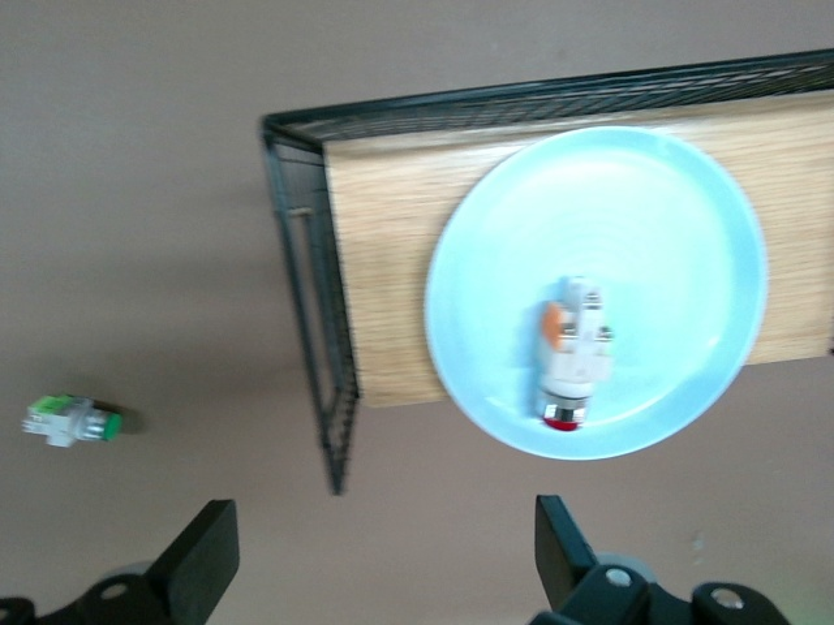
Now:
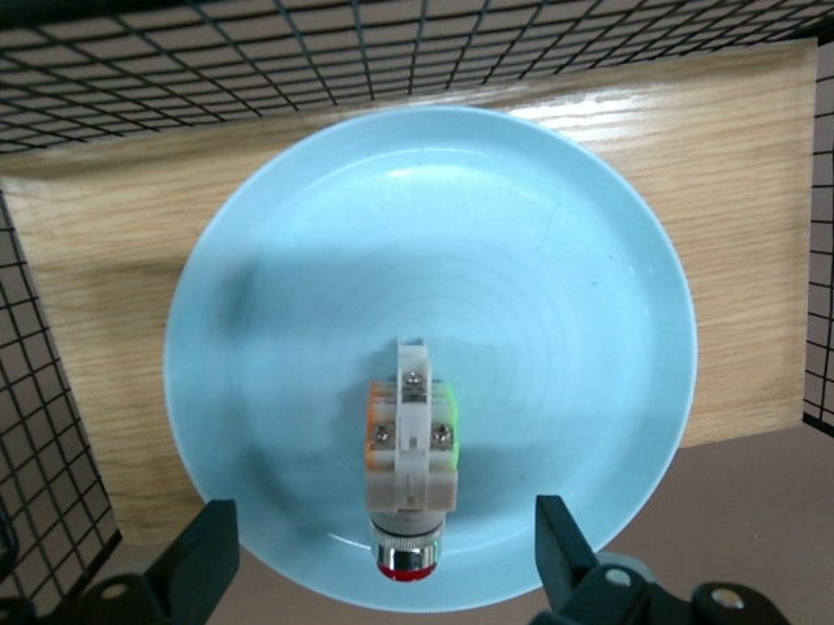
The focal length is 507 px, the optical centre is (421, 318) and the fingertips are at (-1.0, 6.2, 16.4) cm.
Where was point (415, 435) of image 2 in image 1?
[591, 330]
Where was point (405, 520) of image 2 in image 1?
[572, 387]
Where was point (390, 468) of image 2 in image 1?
[570, 351]
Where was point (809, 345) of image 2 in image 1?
out of view
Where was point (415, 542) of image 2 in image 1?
[575, 403]
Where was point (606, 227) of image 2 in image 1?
[711, 208]
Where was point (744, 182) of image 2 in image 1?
[804, 183]
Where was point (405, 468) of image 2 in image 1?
[582, 350]
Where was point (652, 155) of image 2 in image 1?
[743, 162]
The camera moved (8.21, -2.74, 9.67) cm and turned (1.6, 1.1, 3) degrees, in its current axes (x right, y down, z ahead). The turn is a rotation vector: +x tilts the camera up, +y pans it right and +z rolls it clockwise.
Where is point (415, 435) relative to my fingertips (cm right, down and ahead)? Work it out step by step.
Same point in image 1: (591, 330)
Lens distortion: small
Corrected for the turn = (591, 330) rotated by (-1.6, -1.1, -3) degrees = (581, 335)
Shift in x = 581 - 415 = 166 px
Pixels from centre = 581 - 421 = 160 px
Depth = (focal length * move right - pixels from centre * move ahead) / shift = (507 * 8.21 - 160 * 9.67) / 166 = (4162.47 - 1547.2) / 166 = 2615.27 / 166 = 15.8 cm
Right of the camera = (x - centre x) * depth / focal length = (415 - 421) * 15.8 / 507 = -0.2 cm
Down from the camera = (y - centre y) * depth / focal length = (435 - 318) * 15.8 / 507 = 3.6 cm
From the fingertips = (right, down, depth) - fingertips = (-0.2, 3.6, 15.8) - (-1.0, 6.2, 16.4) = (0.8, -2.6, -0.6) cm
Would closing now pinch that exact spot? no
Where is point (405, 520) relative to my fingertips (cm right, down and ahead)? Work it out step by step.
Same point in image 1: (572, 387)
Lens distortion: small
Corrected for the turn = (572, 387) rotated by (-1.6, -1.1, -3) degrees = (566, 393)
Shift in x = 566 - 405 = 161 px
Pixels from centre = 566 - 421 = 145 px
Depth = (focal length * move right - pixels from centre * move ahead) / shift = (507 * 8.21 - 145 * 9.67) / 161 = (4162.47 - 1402.15) / 161 = 2760.32 / 161 = 17.1 cm
Right of the camera = (x - centre x) * depth / focal length = (405 - 421) * 17.1 / 507 = -0.5 cm
Down from the camera = (y - centre y) * depth / focal length = (520 - 318) * 17.1 / 507 = 6.8 cm
From the fingertips = (right, down, depth) - fingertips = (-0.5, 6.8, 17.1) - (-1.0, 6.2, 16.4) = (0.5, 0.6, 0.7) cm
Would closing now pinch that exact spot? maybe
